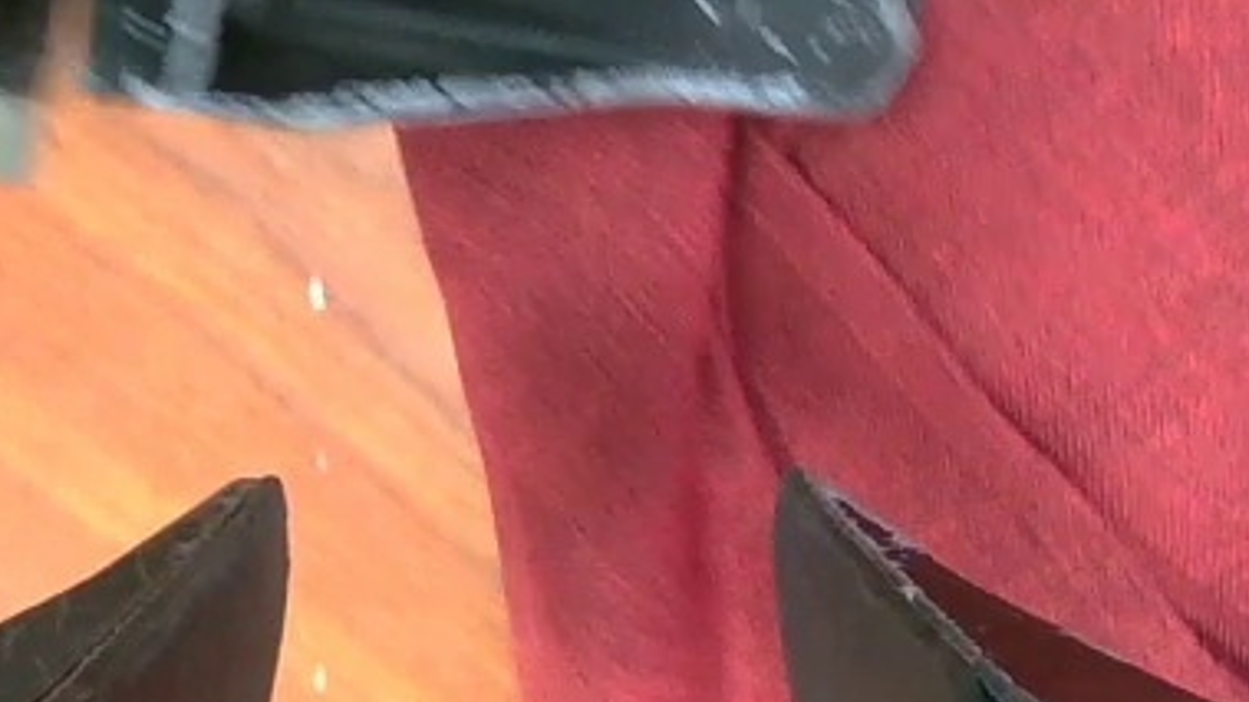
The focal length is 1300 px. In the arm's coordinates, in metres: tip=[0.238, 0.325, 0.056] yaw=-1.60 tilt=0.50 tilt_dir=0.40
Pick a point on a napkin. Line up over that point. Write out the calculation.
Napkin: at (1171, 133)
Spot straight below the gripper: (596, 352)
Gap right in the picture ≈ 0.072 m
Gap up in the picture ≈ 0.037 m
Picture right, in the arm's axes = (cos(yaw), sin(yaw)) = (cos(-1.60), sin(-1.60)) = (-0.029, -1.000)
Picture up, in the arm's axes = (-sin(yaw), cos(yaw)) = (1.000, -0.029)
Move = gap right × picture right + gap up × picture up = 0.072 × (-0.029, -1.000) + 0.037 × (1.000, -0.029) = (0.035, -0.073) m
New position = tip + move = (0.238, 0.325) + (0.035, -0.073) = (0.273, 0.252) m
Distance to move = √(0.035² + (-0.073)²) = 0.081 m
Already lined up (within 0.02 m)? 0.081 ≥ 0.02, so no
